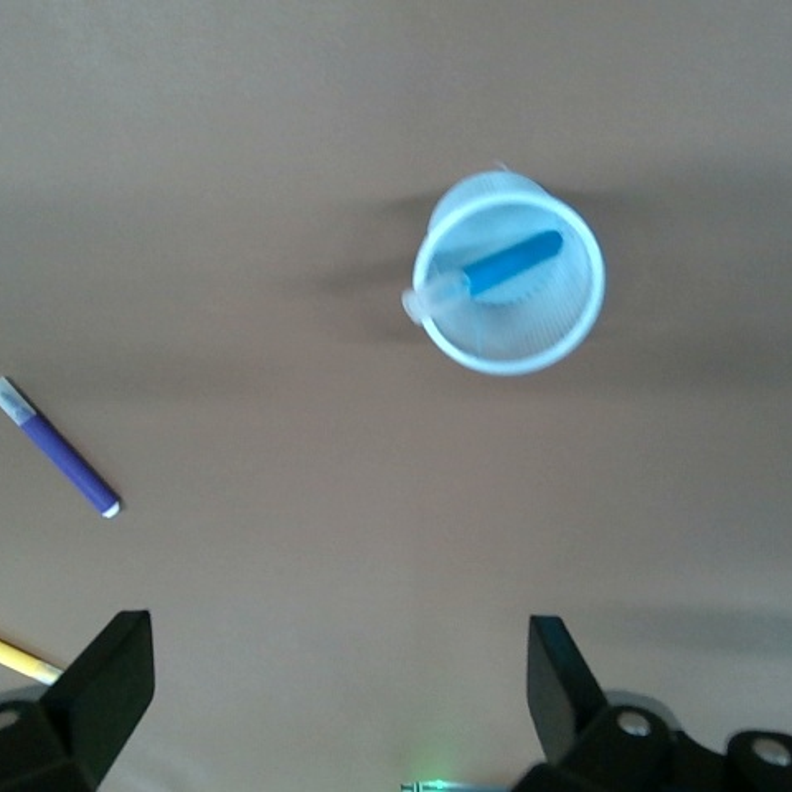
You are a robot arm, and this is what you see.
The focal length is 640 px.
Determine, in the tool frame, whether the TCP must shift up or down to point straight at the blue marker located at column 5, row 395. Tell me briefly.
Go up.
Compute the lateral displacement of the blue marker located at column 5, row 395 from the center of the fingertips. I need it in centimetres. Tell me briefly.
Roughly 26.7 centimetres left.
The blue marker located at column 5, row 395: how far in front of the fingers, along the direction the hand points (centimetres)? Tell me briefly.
Approximately 30.8 centimetres.
